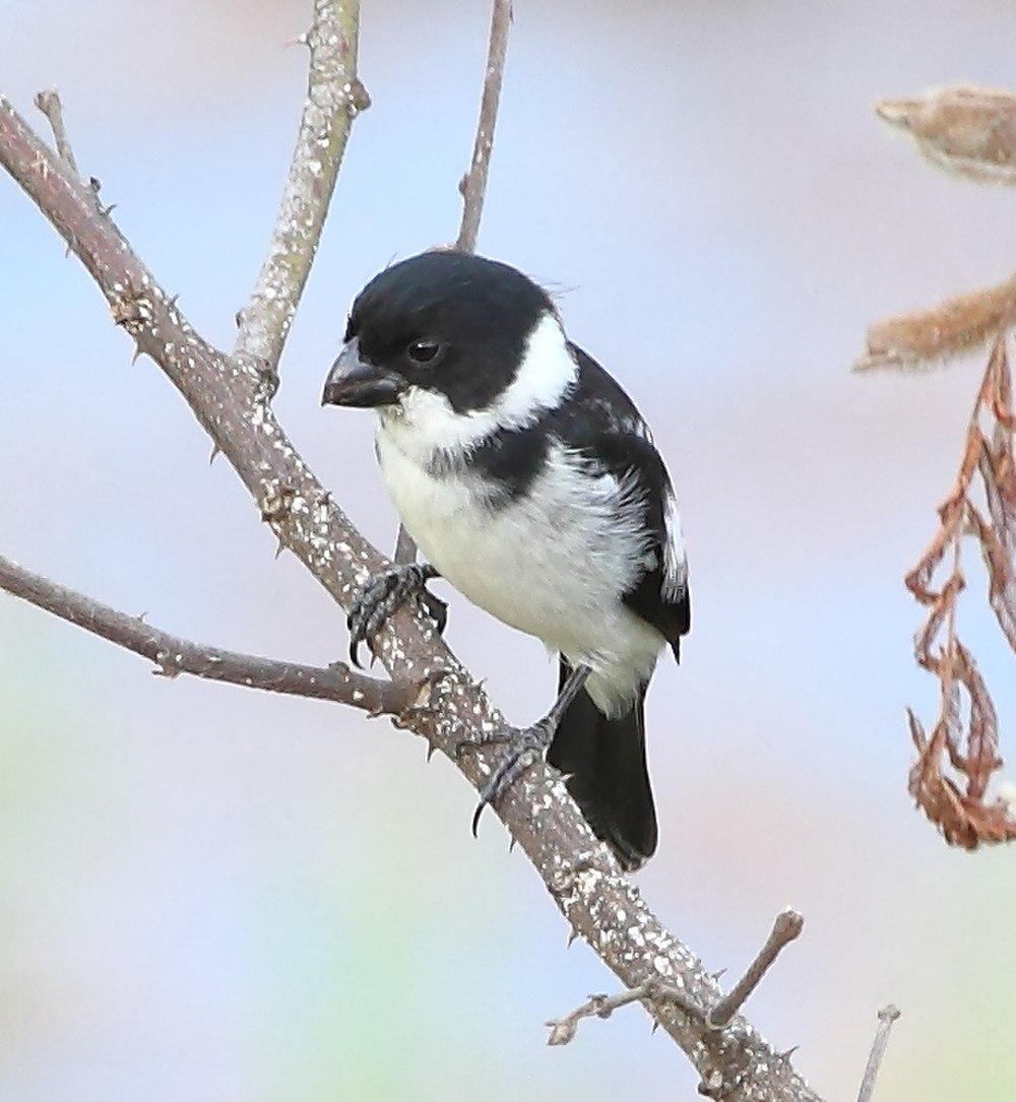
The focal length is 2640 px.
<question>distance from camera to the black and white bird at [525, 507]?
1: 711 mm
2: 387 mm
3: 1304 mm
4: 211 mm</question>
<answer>2</answer>
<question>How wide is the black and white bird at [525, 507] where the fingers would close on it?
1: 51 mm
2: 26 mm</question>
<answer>1</answer>
